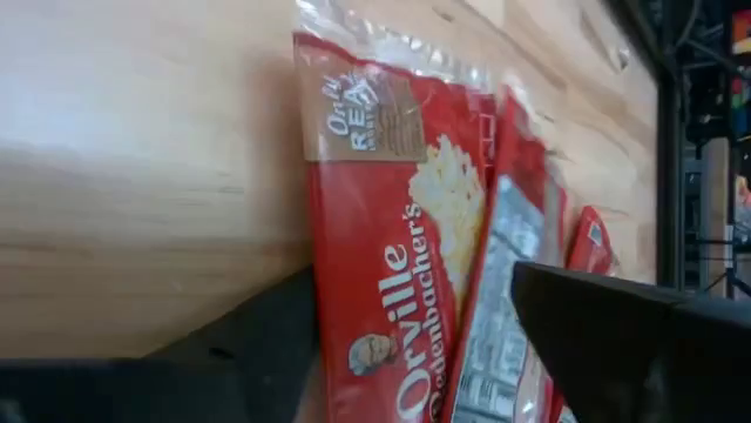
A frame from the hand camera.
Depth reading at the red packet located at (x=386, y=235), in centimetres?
9.4 cm

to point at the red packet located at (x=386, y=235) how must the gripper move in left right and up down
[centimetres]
Left 0.8 cm / up 1.9 cm

